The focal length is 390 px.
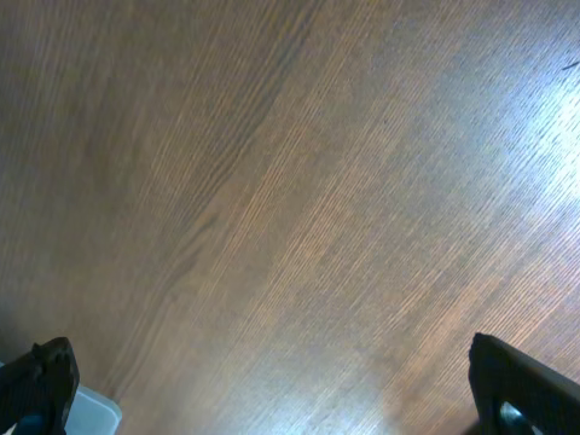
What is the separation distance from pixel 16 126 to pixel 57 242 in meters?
0.114

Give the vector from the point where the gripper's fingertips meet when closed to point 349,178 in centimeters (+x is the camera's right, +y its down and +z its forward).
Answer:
(5.5, -6.6, 22.7)

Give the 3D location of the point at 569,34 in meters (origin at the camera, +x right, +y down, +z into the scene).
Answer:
(0.189, -0.124, 0.276)

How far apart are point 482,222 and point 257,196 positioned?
183 millimetres

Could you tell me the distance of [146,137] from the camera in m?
0.328

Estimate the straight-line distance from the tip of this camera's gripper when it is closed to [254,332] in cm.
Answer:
29.6

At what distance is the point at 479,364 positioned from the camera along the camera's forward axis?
0.299 feet

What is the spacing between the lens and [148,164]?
0.336m

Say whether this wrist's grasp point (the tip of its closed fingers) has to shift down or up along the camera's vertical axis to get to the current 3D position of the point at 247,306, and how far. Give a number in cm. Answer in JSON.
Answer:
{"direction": "down", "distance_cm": 5.0}

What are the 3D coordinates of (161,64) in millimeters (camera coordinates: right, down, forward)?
(-104, -123, 308)

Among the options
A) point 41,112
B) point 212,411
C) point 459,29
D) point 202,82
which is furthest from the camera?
point 212,411

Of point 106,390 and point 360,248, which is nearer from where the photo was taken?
point 360,248

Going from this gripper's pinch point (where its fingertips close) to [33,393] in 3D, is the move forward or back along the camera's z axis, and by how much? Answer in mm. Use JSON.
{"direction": "back", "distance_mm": 17}

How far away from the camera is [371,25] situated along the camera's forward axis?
28.5 cm

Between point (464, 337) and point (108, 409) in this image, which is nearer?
point (464, 337)

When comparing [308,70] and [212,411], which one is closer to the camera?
[308,70]

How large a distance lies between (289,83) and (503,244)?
8.42 inches

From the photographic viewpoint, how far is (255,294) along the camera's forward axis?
0.365 meters

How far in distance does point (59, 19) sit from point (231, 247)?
0.236 m

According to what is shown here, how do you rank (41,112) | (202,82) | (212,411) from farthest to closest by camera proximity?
(212,411) → (41,112) → (202,82)

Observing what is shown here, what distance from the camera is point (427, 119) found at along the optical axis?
0.989 feet

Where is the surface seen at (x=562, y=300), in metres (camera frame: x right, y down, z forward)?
(0.224, 0.068, 0.336)

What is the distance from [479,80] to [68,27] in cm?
32.2

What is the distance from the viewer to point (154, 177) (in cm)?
33.9

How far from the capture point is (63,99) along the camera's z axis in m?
0.325

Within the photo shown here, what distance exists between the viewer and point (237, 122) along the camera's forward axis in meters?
0.317

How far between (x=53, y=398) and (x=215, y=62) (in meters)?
0.273
